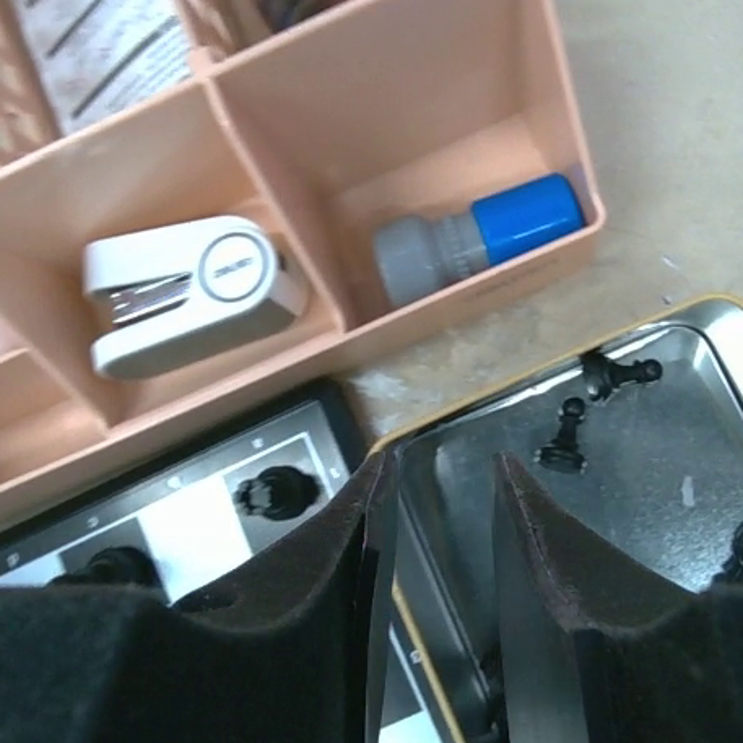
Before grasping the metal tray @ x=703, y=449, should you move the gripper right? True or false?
true
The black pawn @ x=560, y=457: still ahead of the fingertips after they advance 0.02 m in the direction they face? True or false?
true
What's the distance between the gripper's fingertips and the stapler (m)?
approx. 0.098 m
